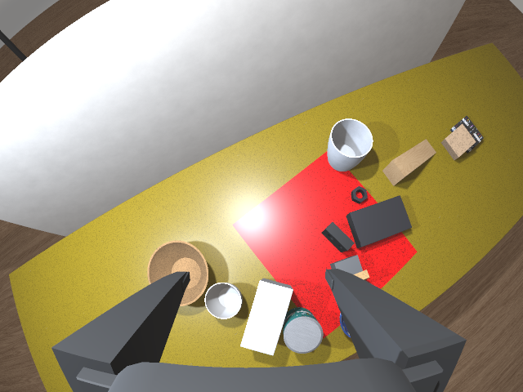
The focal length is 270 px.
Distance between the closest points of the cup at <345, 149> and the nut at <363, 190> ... 4 centimetres
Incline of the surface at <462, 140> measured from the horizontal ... 20°
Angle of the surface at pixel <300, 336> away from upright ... 90°
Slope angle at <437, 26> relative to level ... 90°
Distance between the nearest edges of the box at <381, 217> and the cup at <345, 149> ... 9 centimetres
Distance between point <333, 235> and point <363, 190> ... 14 centimetres
